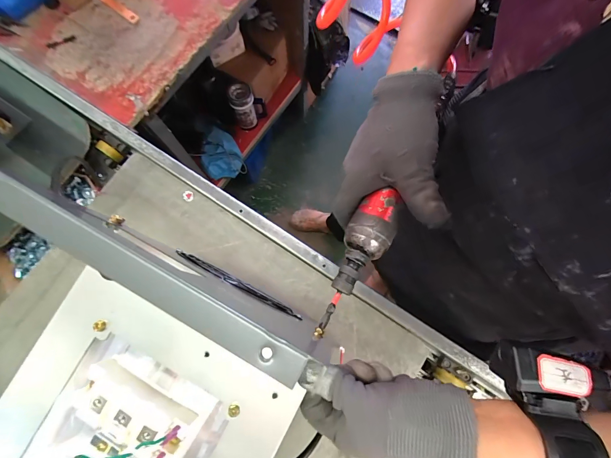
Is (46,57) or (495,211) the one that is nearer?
(495,211)

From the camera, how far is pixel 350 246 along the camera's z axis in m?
0.27

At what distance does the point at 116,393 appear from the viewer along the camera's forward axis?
0.771ft

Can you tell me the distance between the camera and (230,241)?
50.8 cm

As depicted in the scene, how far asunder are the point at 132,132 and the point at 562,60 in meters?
0.61

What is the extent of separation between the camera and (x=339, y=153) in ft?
4.83

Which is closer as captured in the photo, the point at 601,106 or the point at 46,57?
the point at 601,106

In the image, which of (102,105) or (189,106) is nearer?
(102,105)

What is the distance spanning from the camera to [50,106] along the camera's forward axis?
559 millimetres

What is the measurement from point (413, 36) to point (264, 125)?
3.195 feet

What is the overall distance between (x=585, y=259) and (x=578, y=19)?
0.438ft

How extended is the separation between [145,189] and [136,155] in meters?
0.07

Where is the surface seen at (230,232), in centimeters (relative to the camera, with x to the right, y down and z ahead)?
(-12.7, 0.6, 51.4)

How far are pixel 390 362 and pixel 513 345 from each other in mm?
277

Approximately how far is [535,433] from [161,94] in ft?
2.34

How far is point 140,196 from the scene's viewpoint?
53.2 cm

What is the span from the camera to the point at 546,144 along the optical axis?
0.18 metres

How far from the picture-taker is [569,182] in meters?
0.18

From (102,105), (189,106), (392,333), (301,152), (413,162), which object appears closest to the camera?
(413,162)

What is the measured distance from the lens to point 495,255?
0.29 meters

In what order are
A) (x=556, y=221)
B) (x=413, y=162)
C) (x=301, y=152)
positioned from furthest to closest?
1. (x=301, y=152)
2. (x=413, y=162)
3. (x=556, y=221)

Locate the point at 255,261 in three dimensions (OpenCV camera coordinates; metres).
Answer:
(-0.082, 0.053, 0.501)

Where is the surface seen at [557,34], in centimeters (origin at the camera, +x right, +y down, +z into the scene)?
(14.4, -11.1, 17.3)
